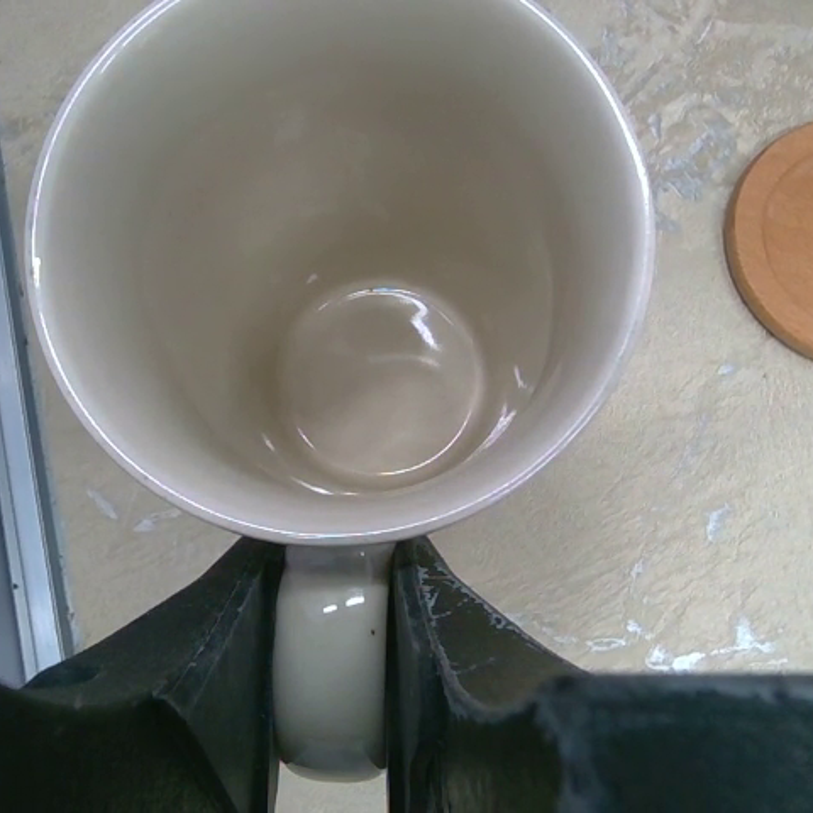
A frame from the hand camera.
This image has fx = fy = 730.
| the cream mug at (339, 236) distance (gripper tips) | 6.6 centimetres |
